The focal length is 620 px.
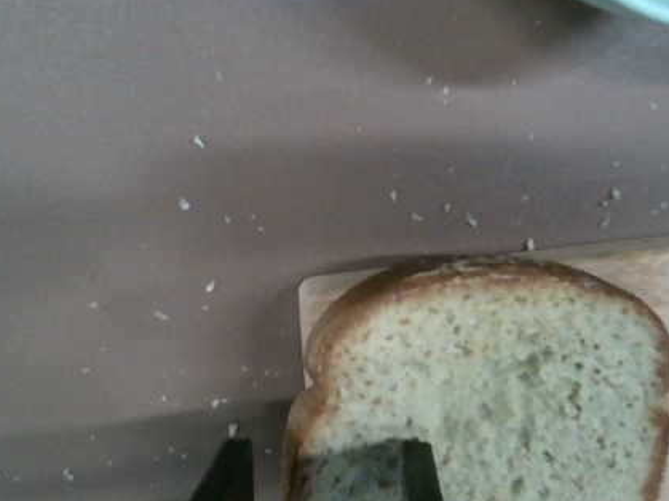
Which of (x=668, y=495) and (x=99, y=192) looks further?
(x=668, y=495)

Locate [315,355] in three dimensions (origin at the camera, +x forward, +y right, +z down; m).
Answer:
(0.155, -0.005, 0.026)

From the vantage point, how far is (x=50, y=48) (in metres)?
0.152

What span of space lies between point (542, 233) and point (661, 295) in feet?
0.131

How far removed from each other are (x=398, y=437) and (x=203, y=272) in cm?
6.8

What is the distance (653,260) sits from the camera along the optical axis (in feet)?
0.574

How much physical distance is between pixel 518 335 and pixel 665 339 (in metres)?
0.044

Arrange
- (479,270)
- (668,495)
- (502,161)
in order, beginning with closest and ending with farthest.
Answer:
(479,270), (502,161), (668,495)

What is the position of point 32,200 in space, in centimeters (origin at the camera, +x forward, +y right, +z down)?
(16.0, -7.6, -1.3)

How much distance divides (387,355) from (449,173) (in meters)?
0.056

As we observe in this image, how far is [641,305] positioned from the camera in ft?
0.527

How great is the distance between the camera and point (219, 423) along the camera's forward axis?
183mm

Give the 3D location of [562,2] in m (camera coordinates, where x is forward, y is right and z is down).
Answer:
(0.165, 0.062, -0.068)

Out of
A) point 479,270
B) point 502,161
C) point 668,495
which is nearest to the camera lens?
point 479,270

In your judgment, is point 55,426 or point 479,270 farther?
point 55,426

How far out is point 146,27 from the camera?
153 millimetres

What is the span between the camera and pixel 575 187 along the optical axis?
0.180m

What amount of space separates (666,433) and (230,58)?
15.7cm

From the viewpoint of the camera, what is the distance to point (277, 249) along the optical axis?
0.564 ft

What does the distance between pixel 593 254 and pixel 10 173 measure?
0.160 metres

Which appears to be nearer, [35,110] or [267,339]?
[35,110]

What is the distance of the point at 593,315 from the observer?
15.6 centimetres

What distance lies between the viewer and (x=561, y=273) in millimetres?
154
